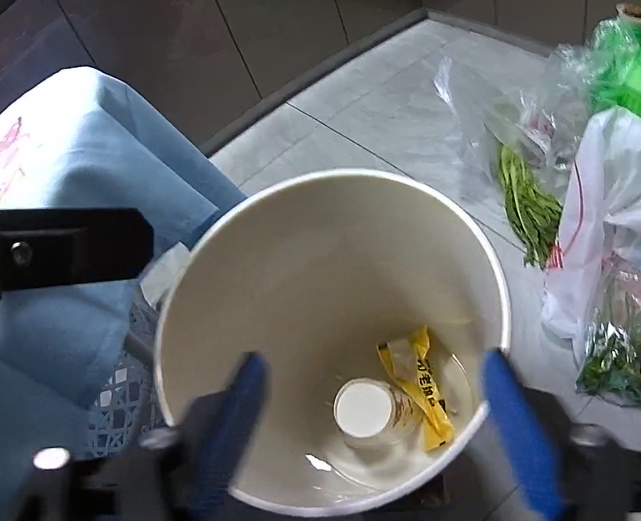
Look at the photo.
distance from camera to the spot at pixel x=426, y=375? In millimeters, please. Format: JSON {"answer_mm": 365}
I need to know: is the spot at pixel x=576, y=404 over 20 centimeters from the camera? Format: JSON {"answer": true}
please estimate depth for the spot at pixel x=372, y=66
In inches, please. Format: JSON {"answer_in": 45.6}
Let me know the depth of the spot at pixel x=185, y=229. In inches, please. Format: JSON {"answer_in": 10.2}
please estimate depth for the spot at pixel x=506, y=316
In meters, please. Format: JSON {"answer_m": 0.164}
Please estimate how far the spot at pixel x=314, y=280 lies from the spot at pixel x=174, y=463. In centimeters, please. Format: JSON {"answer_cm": 25.1}
